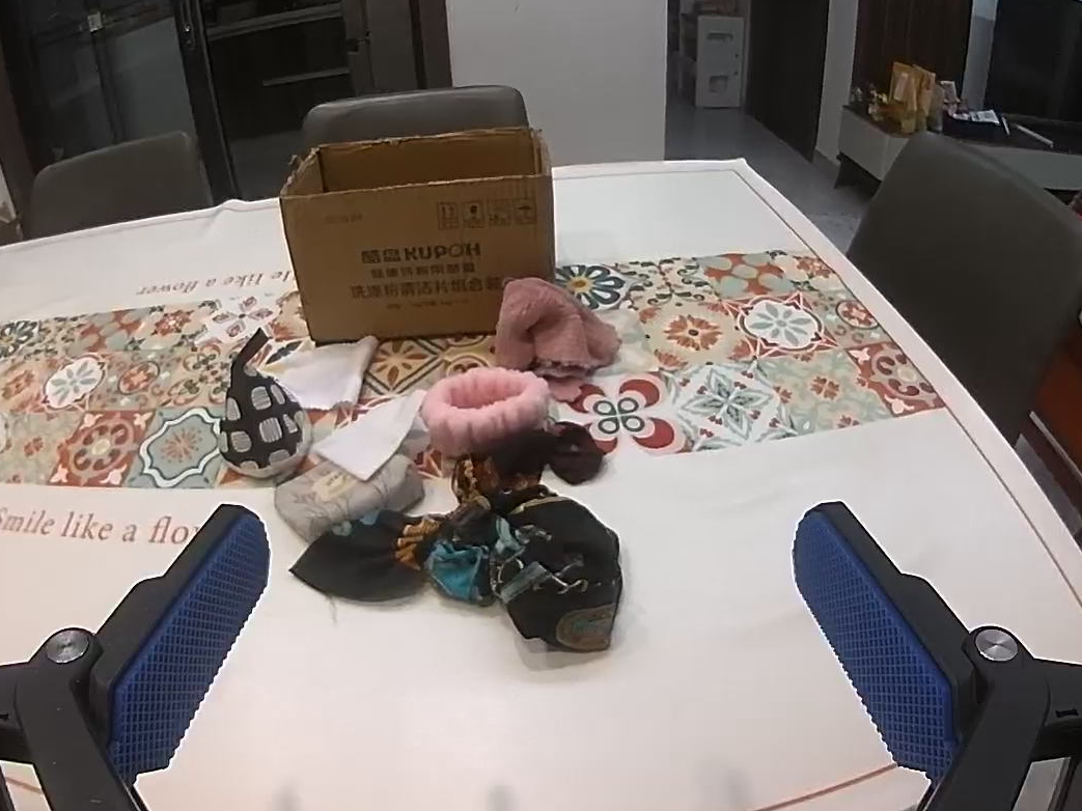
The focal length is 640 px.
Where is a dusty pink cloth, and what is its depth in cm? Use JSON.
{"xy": [547, 334], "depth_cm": 53.2}
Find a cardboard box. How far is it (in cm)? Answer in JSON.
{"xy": [408, 236], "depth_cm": 52.7}
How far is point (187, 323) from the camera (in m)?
0.64
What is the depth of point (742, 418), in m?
0.48
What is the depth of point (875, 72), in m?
2.40
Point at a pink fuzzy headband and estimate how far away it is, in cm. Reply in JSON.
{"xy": [471, 410], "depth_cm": 43.6}
